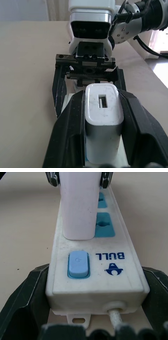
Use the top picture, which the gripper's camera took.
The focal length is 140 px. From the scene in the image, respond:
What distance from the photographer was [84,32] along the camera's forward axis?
149 mm

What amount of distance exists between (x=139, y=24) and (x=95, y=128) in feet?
0.764

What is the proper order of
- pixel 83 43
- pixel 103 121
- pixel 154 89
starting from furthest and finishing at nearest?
pixel 154 89
pixel 83 43
pixel 103 121

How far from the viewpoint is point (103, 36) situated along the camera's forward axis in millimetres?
158

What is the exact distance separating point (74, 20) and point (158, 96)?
6.89 inches

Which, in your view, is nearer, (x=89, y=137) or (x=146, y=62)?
(x=89, y=137)

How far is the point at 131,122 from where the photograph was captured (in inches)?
2.56

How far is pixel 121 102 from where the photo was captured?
8.2cm

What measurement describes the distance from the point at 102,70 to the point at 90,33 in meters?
0.053

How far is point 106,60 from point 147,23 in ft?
0.457

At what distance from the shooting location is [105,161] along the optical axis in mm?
93

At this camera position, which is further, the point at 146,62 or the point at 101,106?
the point at 146,62

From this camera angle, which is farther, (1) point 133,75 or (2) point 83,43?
(1) point 133,75

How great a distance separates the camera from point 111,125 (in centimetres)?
7.2

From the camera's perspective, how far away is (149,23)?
0.805 feet

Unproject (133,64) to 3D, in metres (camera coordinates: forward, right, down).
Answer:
(0.296, 0.108, -0.041)

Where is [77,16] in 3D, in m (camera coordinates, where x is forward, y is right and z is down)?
(0.128, -0.006, -0.062)

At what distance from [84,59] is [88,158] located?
105 millimetres

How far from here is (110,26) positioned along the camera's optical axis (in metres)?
0.135

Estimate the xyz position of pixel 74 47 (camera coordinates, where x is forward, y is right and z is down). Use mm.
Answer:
(192, -13, -51)

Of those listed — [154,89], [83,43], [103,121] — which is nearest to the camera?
[103,121]

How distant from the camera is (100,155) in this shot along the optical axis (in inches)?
3.47

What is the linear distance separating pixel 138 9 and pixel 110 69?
0.132 meters
